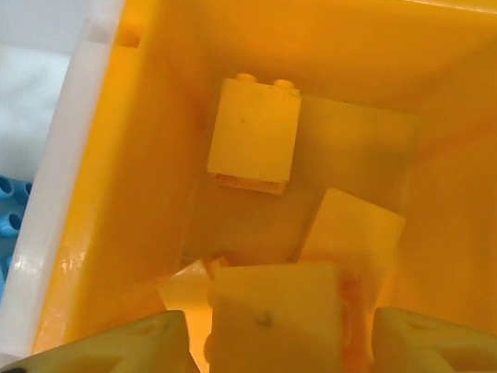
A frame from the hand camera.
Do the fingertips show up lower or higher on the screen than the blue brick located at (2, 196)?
lower

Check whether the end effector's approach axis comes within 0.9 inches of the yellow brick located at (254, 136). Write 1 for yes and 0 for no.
0

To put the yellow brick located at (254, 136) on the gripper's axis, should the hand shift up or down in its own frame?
up

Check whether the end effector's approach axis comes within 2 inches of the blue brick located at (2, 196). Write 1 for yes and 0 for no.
0

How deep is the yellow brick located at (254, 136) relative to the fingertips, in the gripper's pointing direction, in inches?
2.5

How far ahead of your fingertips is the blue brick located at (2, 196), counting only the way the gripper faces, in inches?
2.3

